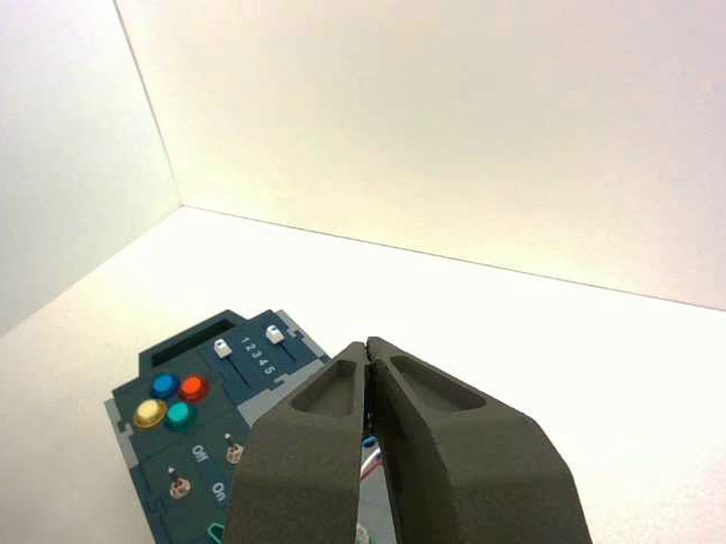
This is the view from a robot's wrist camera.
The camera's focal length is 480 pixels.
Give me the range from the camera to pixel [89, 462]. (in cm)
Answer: Approximately 53.3cm.
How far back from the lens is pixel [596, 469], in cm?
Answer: I'd say 48.2cm.
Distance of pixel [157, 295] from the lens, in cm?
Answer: 78.0cm or so.
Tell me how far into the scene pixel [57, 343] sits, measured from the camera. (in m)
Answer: It's 0.705m away.
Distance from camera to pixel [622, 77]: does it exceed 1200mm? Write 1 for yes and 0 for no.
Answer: 0
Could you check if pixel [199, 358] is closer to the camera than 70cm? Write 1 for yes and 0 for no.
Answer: 1
